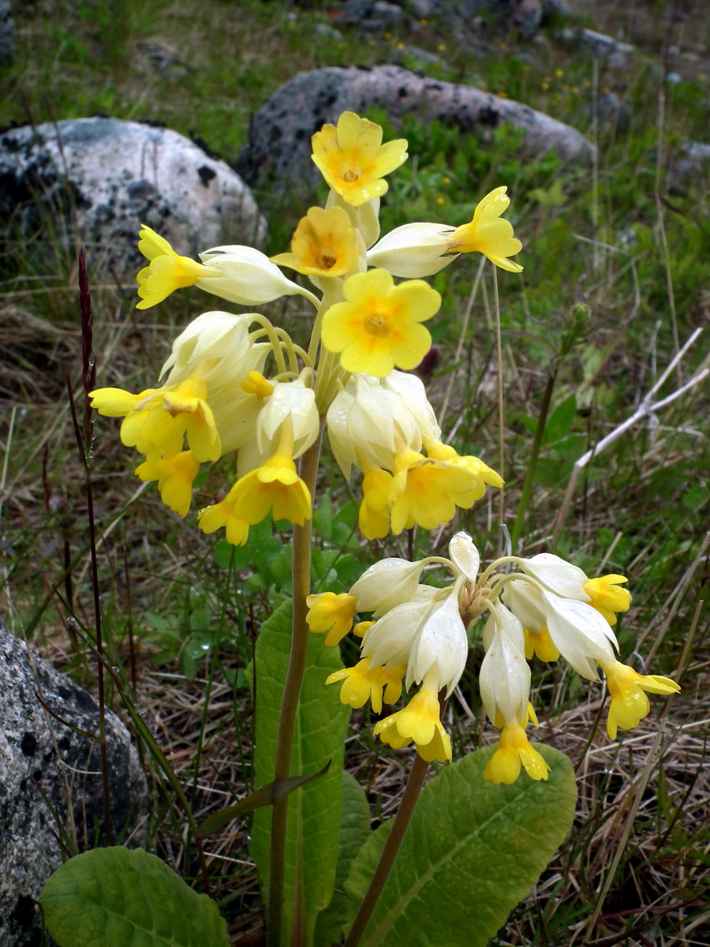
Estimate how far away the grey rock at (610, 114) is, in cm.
79.2
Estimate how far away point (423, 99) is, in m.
0.67
